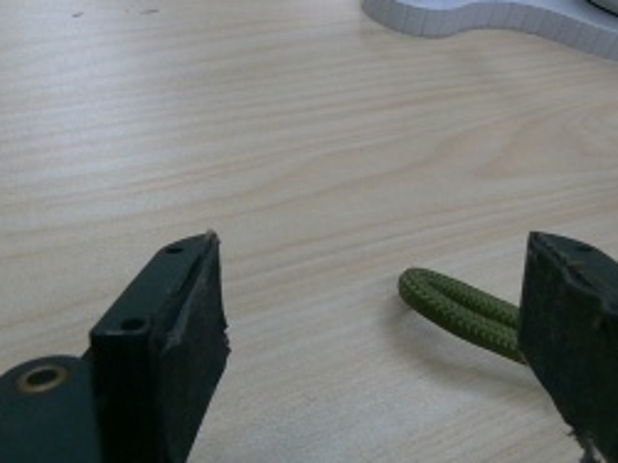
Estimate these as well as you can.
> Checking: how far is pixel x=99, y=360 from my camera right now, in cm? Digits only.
6.9
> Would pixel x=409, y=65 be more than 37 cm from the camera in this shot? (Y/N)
N
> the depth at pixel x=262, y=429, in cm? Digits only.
13.4
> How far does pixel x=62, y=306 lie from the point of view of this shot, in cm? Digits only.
15.3
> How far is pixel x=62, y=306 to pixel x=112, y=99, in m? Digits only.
0.105
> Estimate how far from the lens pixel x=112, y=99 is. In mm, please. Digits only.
225
